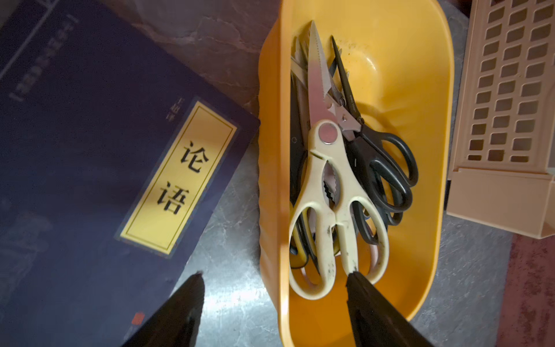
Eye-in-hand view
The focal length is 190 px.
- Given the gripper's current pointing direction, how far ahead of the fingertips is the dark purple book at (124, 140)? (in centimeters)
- 4.7 cm
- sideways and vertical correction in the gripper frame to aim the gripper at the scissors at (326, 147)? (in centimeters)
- right: 3.8 cm, then up: 3.7 cm
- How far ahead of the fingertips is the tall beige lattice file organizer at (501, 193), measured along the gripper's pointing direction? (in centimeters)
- 14.8 cm
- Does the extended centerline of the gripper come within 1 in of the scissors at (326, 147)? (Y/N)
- N
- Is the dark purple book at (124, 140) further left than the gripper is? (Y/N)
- Y
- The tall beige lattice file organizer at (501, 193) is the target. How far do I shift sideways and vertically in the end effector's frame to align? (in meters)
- right: 0.292 m, then down: 0.047 m
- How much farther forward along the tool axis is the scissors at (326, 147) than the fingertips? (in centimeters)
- 7.5 cm
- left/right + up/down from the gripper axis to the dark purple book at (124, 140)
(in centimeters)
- left: 8.9 cm, then up: 5.2 cm
